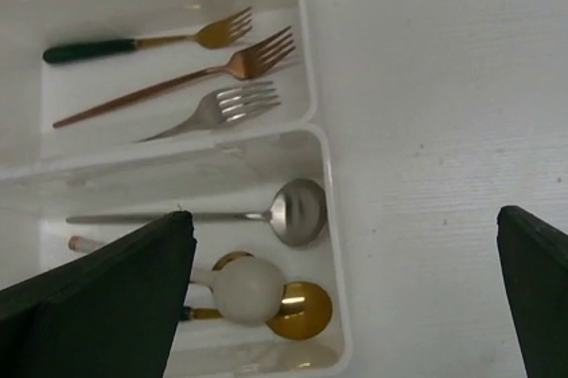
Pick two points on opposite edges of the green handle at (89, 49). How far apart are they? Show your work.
Physical span ≈ 8.2 cm
Edges: (43, 57), (135, 43)
Span in pixels = sqrt((135 - 43)^2 + (57 - 43)^2) = 93 px
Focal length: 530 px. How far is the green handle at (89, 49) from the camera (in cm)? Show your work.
Depth = focal length * physical span / span in pixels = 530 * 8.2 / 93 = 46.7 cm
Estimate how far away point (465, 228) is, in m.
0.383
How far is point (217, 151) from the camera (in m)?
0.327
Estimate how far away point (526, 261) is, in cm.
12.3
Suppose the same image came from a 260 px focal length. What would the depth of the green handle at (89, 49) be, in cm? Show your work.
Depth = focal length * physical span / span in pixels = 260 * 8.2 / 93 = 22.9 cm
